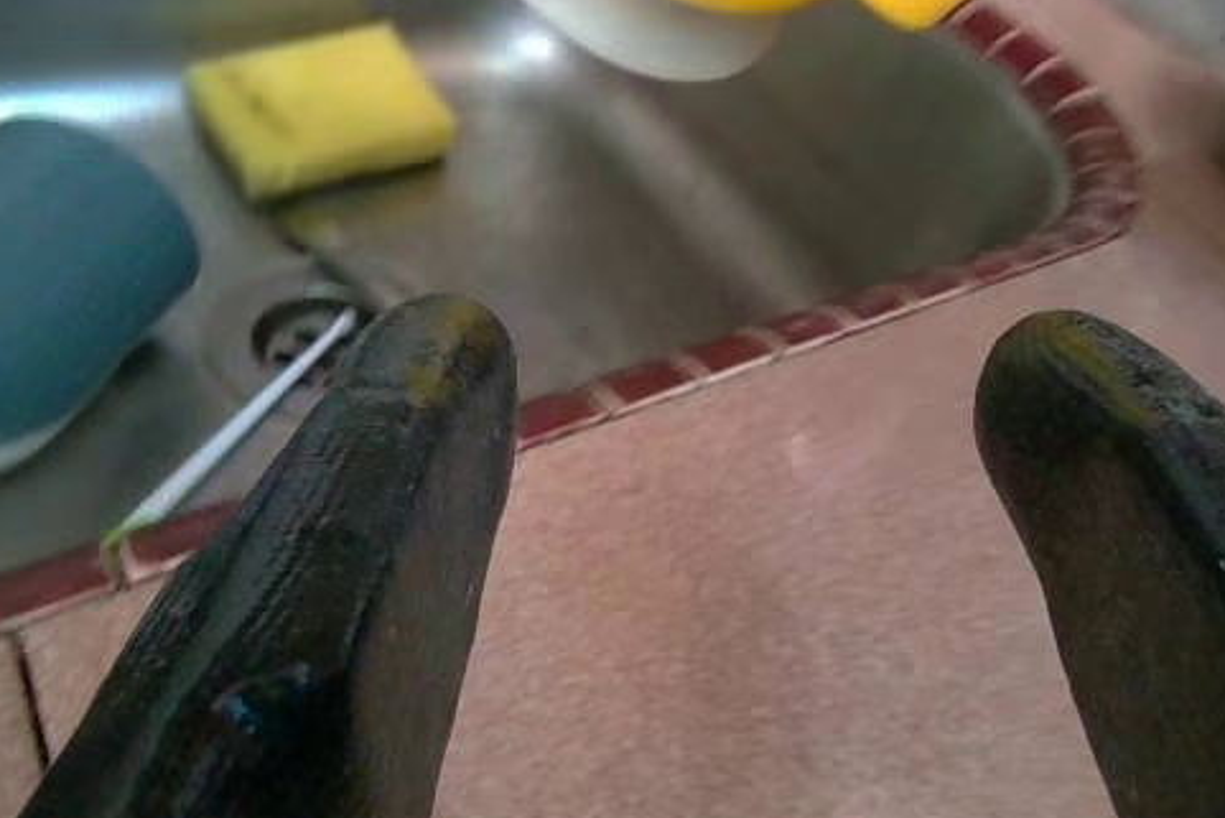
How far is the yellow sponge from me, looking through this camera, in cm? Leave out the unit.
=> 43.4
